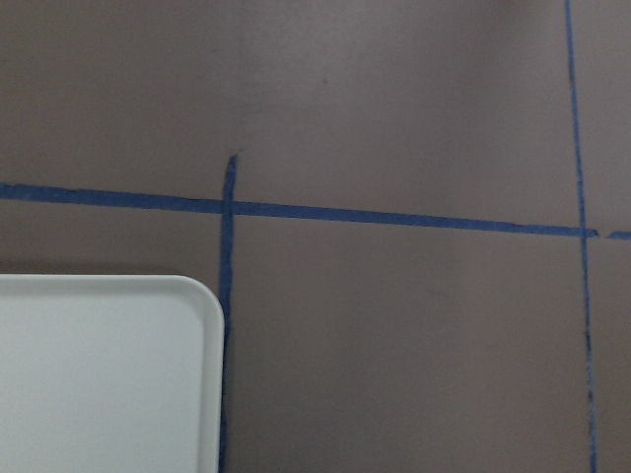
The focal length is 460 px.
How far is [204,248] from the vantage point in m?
0.334

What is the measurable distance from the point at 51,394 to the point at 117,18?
0.253 metres

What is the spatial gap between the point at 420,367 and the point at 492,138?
9.92 inches

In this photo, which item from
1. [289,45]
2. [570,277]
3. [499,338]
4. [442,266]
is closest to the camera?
[289,45]

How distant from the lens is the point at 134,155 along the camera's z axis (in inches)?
12.44

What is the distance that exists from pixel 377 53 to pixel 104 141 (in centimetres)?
25.4

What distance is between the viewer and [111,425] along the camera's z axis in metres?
0.294

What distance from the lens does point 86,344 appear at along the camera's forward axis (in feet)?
0.953

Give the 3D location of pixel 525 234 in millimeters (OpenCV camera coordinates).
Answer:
(229, -6, 501)

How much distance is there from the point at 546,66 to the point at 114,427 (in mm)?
575

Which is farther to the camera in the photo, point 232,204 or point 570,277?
point 570,277

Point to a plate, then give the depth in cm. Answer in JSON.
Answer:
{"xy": [99, 373], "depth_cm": 29.3}

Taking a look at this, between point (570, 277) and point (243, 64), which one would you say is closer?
point (243, 64)

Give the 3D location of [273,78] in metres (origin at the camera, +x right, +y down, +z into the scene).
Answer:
(-0.034, -0.130, 0.372)

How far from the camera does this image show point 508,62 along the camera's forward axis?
51.1 cm

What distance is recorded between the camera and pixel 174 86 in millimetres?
333

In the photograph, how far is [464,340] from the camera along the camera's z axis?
0.447 meters

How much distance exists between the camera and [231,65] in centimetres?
35.5
